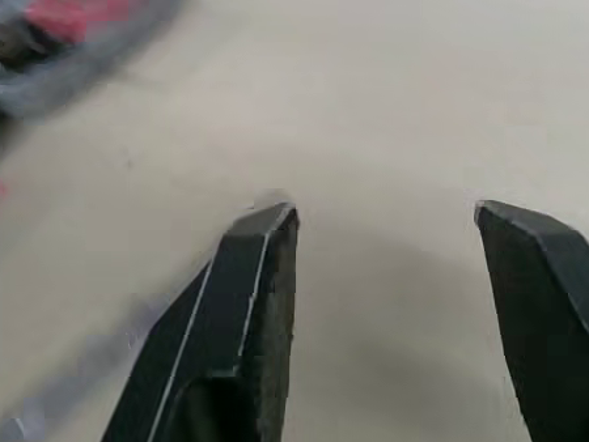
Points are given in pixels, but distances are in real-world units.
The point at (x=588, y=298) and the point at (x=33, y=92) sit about 23.8 cm from each other.
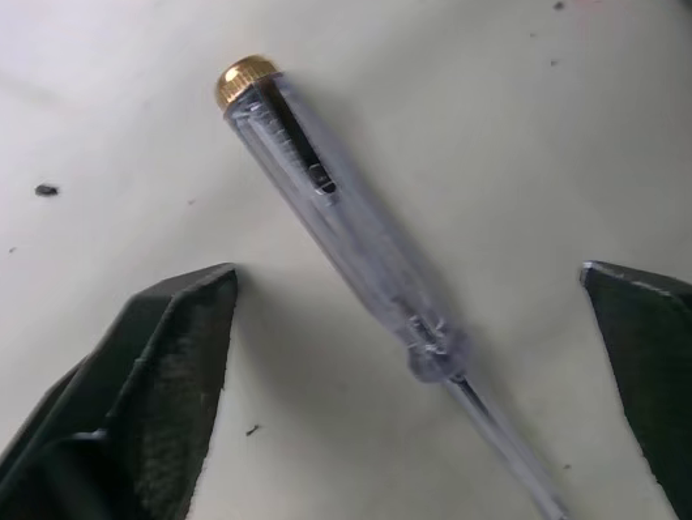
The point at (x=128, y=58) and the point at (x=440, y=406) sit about 9.3 cm from each other.
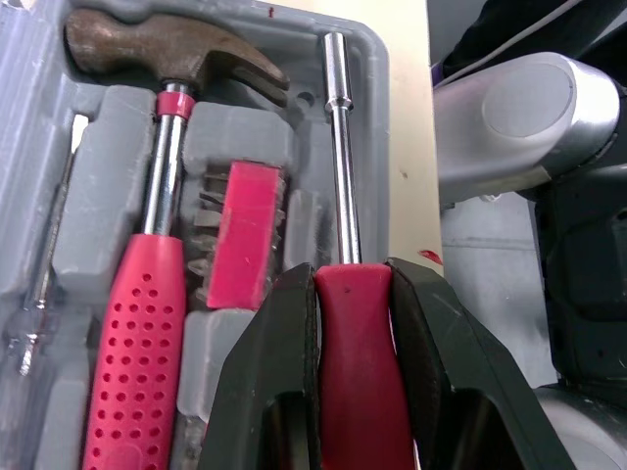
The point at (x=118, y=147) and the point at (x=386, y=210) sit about 8.7 cm from each other.
